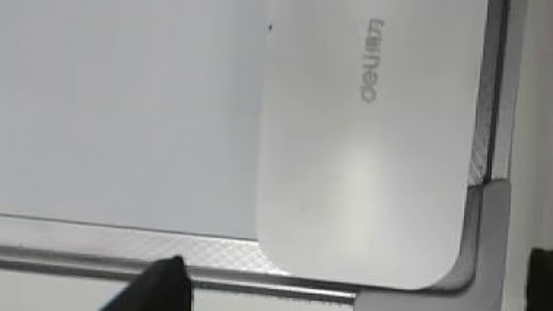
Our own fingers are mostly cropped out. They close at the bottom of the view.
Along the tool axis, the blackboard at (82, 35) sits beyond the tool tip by 5.5in.
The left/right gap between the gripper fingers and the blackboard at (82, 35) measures 3.5in left.
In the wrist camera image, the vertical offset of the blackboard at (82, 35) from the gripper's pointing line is 0.4in up.
